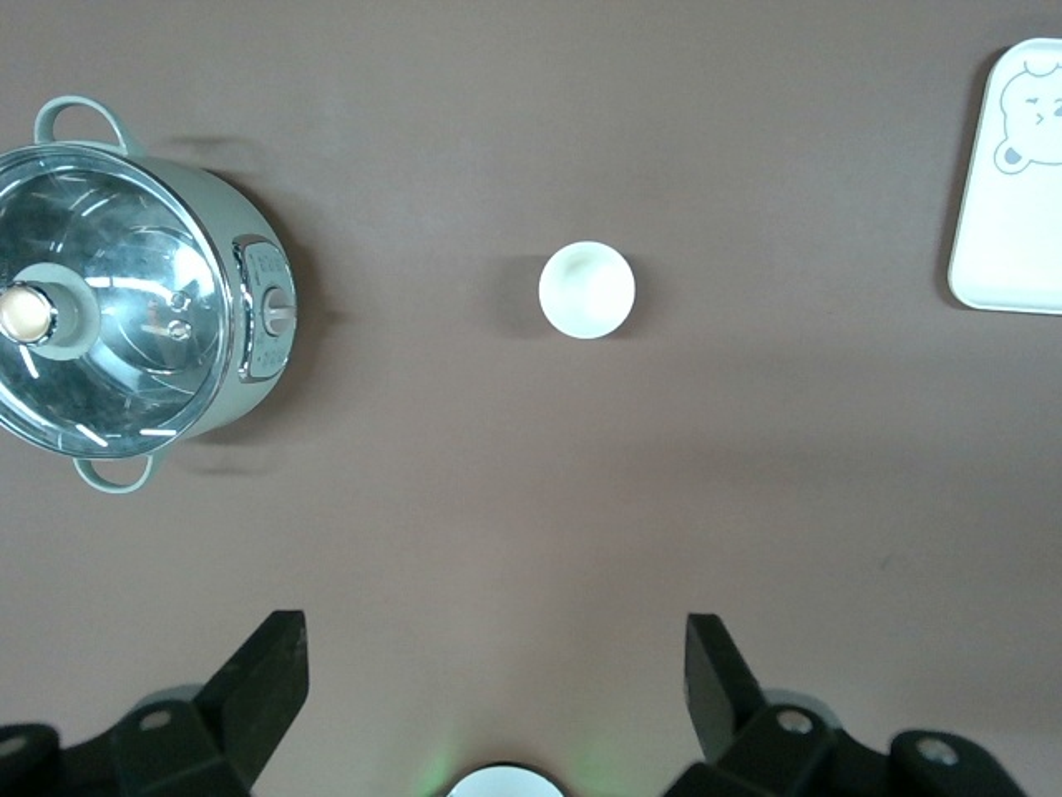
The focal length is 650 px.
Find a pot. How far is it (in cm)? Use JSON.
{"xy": [150, 289], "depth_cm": 55.3}
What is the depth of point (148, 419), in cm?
54.7
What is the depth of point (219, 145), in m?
0.592
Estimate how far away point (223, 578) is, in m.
0.684
